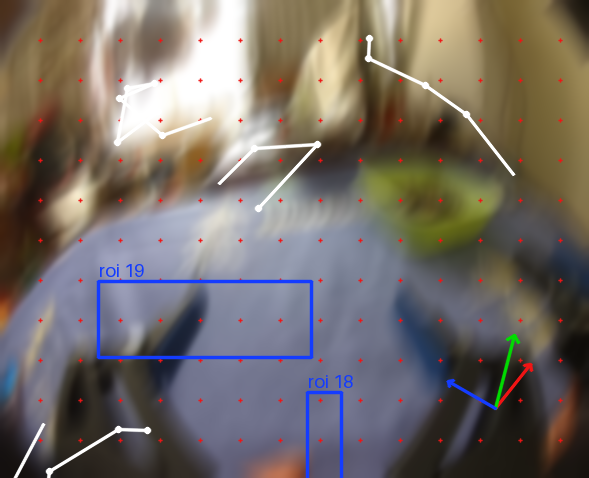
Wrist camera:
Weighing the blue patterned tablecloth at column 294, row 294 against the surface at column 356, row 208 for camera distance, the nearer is the blue patterned tablecloth at column 294, row 294.
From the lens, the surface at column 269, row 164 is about 46.7 cm away.
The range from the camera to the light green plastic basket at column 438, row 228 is 20.4 cm.
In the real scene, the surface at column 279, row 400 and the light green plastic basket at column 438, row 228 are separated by 21.4 cm, point to point.
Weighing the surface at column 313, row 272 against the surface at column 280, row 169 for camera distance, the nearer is the surface at column 313, row 272.
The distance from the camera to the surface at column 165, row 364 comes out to 6.1 cm.
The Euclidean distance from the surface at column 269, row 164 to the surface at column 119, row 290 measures 37.2 cm.
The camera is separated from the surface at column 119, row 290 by 21.6 cm.
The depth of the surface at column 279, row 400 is 12.1 cm.
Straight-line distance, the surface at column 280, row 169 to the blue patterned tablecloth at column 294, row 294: 33.2 cm.
